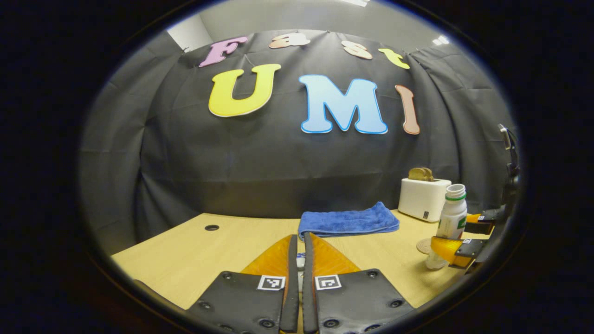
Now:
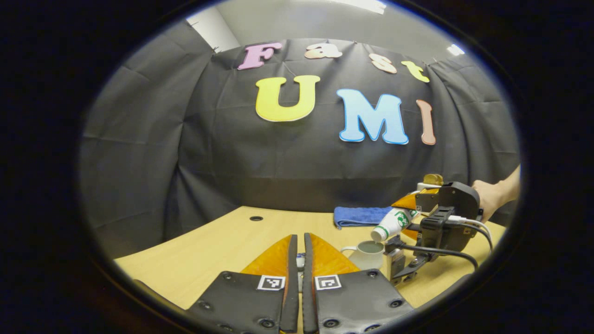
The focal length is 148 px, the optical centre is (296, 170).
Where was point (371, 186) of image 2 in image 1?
[344, 185]
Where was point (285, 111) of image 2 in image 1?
[238, 104]
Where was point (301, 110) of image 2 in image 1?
[256, 101]
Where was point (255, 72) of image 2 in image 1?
[215, 67]
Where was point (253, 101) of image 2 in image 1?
[207, 97]
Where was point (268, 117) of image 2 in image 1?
[220, 112]
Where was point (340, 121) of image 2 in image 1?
[302, 111]
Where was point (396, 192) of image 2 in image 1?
[376, 191]
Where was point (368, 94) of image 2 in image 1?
[336, 79]
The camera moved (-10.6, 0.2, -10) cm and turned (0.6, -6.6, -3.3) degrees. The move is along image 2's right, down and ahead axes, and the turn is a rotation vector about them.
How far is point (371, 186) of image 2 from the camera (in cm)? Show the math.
Match in image 1: (344, 185)
Lens distortion: too large to triangulate
Depth by eye: about 65.2 cm
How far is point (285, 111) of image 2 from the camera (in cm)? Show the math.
Match in image 1: (238, 104)
Lens distortion: too large to triangulate
Depth by eye: about 66.7 cm
